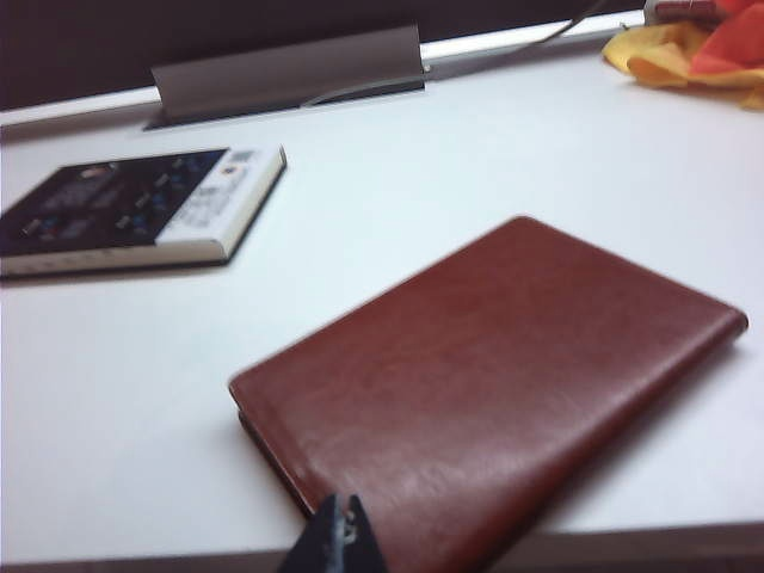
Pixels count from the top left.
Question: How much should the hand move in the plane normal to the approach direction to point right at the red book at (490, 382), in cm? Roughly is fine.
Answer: right 5 cm and down 9 cm

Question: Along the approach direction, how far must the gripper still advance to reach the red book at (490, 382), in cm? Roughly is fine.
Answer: 13 cm

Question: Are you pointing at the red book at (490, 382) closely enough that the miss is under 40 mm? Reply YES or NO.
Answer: NO

